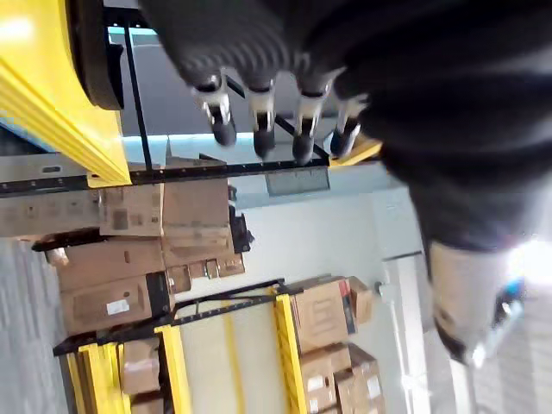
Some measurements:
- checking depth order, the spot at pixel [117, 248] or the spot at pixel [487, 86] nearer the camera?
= spot at pixel [487, 86]
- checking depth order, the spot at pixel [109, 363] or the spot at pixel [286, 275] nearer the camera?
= spot at pixel [109, 363]
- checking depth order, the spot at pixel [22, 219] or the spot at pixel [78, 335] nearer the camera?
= spot at pixel [22, 219]
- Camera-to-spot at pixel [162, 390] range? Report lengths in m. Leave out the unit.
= 1.43
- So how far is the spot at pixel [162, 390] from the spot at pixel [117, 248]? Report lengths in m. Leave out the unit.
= 0.78
